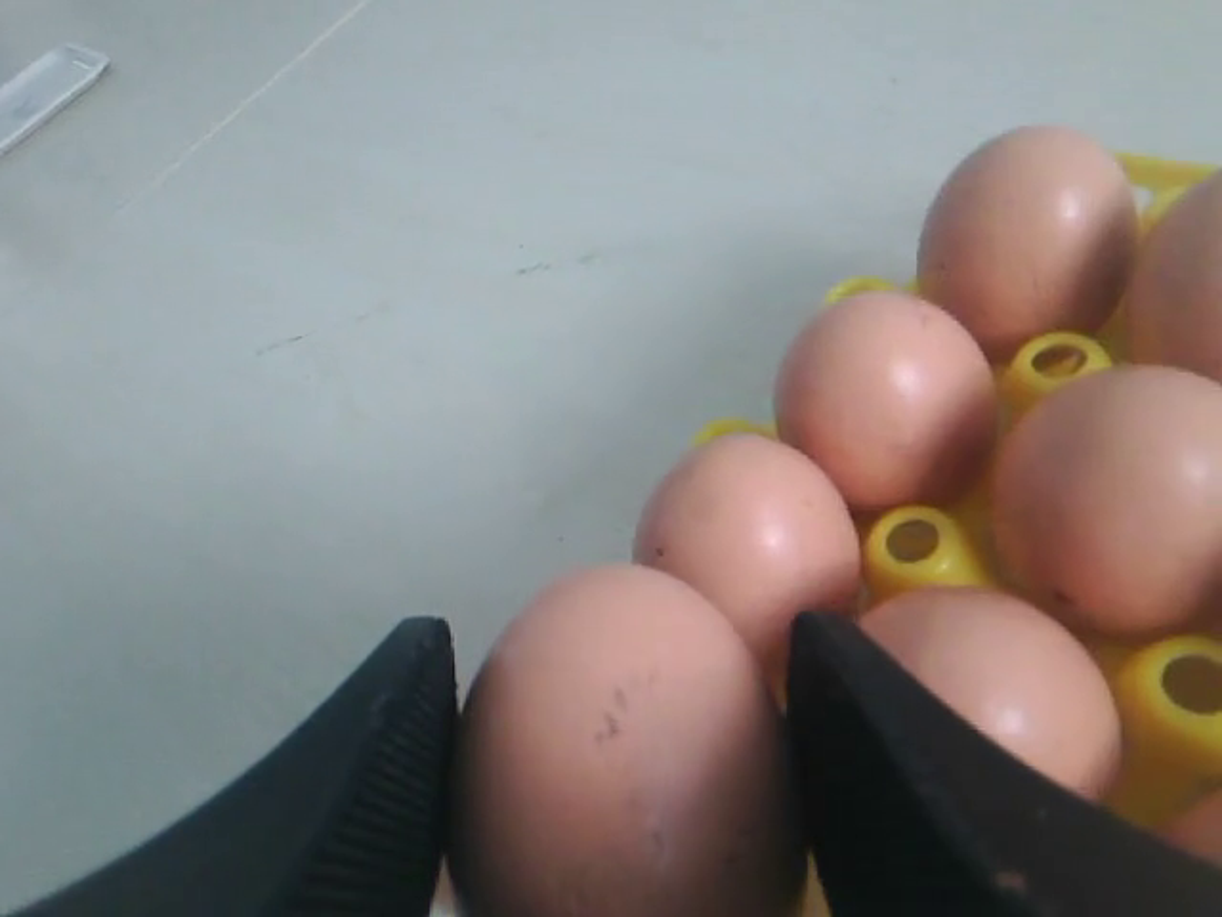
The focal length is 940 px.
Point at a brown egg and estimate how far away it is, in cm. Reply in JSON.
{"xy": [621, 765], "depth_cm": 9.5}
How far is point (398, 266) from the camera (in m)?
0.409
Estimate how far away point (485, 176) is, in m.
0.429
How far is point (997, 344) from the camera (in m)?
0.197
